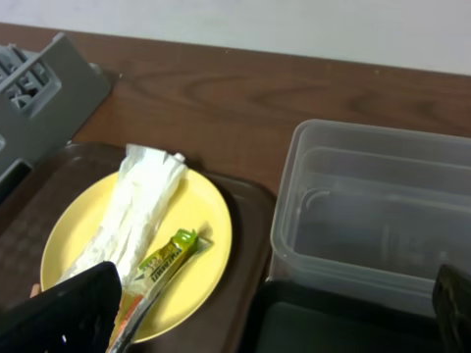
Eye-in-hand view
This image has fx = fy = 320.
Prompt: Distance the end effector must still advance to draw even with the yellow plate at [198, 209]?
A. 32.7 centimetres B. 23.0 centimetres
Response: B. 23.0 centimetres

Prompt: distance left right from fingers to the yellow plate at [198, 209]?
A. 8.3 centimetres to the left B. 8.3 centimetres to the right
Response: A. 8.3 centimetres to the left

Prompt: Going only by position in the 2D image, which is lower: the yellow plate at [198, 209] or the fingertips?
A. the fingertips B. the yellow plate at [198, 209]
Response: A. the fingertips

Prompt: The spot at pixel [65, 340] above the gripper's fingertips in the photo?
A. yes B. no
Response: B. no

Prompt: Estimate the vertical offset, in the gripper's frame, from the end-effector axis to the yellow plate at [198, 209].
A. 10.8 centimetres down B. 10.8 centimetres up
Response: A. 10.8 centimetres down

